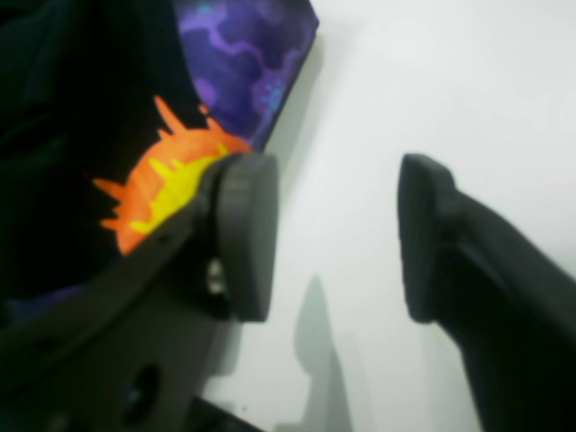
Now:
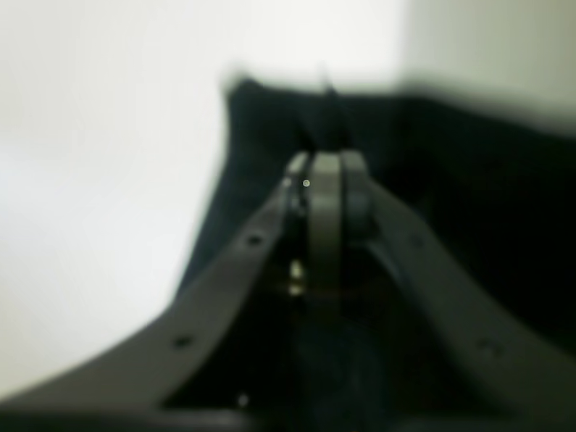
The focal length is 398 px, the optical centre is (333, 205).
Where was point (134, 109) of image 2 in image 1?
out of view
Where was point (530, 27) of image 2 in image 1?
out of view
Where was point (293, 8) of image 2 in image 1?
out of view
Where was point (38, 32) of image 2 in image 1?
out of view
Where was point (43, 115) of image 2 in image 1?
out of view
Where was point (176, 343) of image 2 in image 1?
on the gripper
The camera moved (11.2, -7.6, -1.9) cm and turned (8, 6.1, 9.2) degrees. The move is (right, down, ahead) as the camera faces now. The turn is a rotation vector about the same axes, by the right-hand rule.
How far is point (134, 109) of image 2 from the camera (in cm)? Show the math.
Same point in image 1: out of view, so can't triangulate
Depth by eye ≈ 25.5 cm
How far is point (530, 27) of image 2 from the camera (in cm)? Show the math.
Same point in image 1: out of view, so can't triangulate
Depth by eye ≈ 22.3 cm
